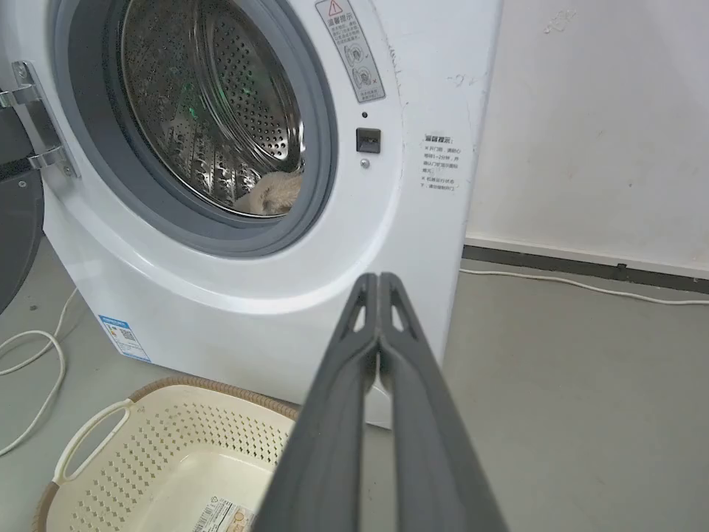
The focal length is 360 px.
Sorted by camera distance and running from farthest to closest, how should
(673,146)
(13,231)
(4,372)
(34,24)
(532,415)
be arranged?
(4,372)
(673,146)
(532,415)
(13,231)
(34,24)

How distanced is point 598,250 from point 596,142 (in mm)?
259

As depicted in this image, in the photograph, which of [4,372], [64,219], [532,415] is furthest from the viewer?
[4,372]

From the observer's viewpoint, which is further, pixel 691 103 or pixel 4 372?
pixel 4 372

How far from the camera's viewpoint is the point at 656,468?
0.523 m

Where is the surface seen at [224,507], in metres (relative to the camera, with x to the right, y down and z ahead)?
(-0.187, 0.347, 0.520)

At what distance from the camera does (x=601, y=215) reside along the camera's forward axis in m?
0.784

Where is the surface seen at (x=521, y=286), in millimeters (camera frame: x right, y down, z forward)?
(406, 50, 867)

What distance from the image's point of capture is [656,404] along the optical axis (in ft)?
1.988

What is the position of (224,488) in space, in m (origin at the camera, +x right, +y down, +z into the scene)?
(-0.195, 0.331, 0.542)

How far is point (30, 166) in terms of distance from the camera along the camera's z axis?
0.436 meters

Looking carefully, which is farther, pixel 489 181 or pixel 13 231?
pixel 489 181

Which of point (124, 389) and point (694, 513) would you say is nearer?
point (694, 513)

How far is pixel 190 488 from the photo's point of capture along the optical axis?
54.3 cm

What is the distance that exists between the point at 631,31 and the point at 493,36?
23.44 inches

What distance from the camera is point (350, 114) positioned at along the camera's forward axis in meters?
0.318

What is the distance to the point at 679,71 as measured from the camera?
602mm

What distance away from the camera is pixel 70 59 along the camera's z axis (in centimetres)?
38.1

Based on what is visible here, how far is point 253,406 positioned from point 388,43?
452 mm

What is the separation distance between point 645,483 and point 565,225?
53.2 centimetres

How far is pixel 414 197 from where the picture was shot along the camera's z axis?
32.3 centimetres

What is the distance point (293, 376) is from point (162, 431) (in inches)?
8.04

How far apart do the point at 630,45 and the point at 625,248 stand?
0.429 meters
